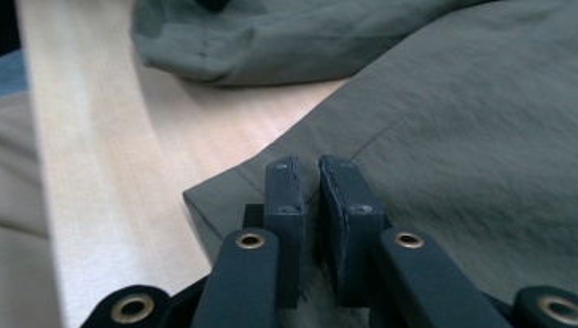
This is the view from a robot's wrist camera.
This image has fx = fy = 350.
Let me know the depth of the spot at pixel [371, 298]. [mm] 73 millimeters.
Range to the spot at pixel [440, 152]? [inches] Roughly 3.8 inches.
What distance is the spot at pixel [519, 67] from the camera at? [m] Close to 0.113 meters.
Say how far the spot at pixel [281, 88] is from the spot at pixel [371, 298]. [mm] Somewhere around 93 millimeters.
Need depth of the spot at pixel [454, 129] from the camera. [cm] I'd estimate 10.0 centimeters.
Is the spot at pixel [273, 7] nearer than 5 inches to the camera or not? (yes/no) No
